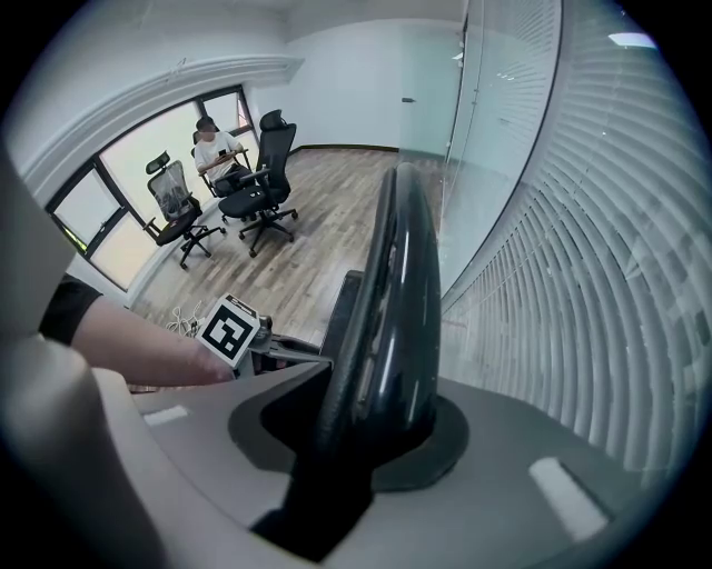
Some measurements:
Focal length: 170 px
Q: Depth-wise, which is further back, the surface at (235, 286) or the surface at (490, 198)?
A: surface at (235, 286)
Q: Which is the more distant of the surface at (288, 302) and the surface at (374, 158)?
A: surface at (374, 158)
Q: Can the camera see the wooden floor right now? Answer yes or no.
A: yes
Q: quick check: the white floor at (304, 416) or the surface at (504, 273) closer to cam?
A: white floor not visible
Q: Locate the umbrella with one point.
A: not in the image
